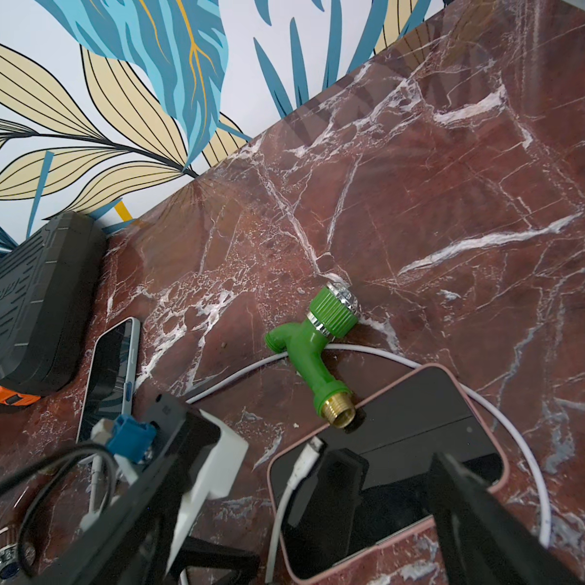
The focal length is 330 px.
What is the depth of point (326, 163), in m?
0.394
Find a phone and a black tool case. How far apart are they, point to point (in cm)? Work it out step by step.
Phone: at (358, 504), depth: about 20.9 cm
Black tool case: at (7, 334), depth: about 41.7 cm
Difference in the image plane: about 41.8 cm
Depth difference = 41.7 - 20.9 = 20.8 cm
Total distance = sqrt(difference in the image plane^2 + depth difference^2) = sqrt(41.8^2 + 20.8^2) = 46.7 cm
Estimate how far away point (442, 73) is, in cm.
37.0
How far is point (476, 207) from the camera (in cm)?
27.3
